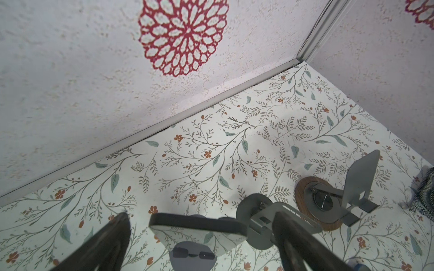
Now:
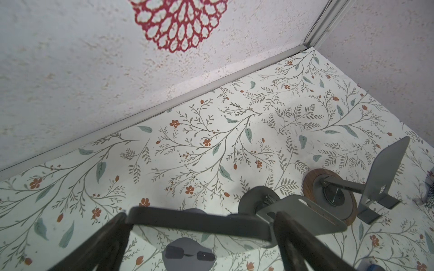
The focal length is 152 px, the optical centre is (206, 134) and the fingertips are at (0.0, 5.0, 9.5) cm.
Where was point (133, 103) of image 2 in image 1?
[141, 120]
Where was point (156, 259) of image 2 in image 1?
[165, 259]
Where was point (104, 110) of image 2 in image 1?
[116, 128]
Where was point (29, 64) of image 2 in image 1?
[60, 96]
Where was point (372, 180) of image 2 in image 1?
[350, 186]
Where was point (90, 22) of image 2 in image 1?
[109, 61]
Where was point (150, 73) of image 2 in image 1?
[156, 95]
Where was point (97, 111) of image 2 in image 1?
[110, 129]
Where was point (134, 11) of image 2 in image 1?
[144, 49]
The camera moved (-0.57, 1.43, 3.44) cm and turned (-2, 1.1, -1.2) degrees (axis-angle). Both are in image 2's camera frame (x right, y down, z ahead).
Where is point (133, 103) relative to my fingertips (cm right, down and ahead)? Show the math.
In image 1: (141, 120)
Lens distortion: small
Without the rotation = (141, 120) rotated by (2, -1.1, 1.2) degrees = (138, 113)
Parallax in y = 113 - 103 = 10 px
Pixels from centre = 113 - 134 = -21 px
Depth = (focal length · move down - pixels from centre · move ahead) / parallax = (152 · 1.43 - (-21) · 3.44) / 10 = (217.36 - (-72.24)) / 10 = 289.6 / 10 = 29.0 cm
Right of the camera ≈ -13.9 cm
Down from the camera ≈ -5.5 cm
From the fingertips = (right, down, depth) - fingertips = (-13.9, -5.5, 29.0) - (0.0, 5.0, 9.5) = (-13.9, -10.5, 19.5) cm
Between the fingers? no
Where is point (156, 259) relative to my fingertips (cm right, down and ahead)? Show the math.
In image 1: (165, 259)
Lens distortion: small
Without the rotation = (165, 259) rotated by (2, -1.1, 1.2) degrees = (161, 250)
Parallax in y = 250 - 259 = -9 px, too small to triangulate
Depth ≈ 20.7 cm
Right of the camera ≈ -6.7 cm
Down from the camera ≈ 16.1 cm
From the fingertips = (right, down, depth) - fingertips = (-6.7, 16.1, 20.7) - (0.0, 5.0, 9.5) = (-6.7, 11.1, 11.2) cm
Between the fingers? no
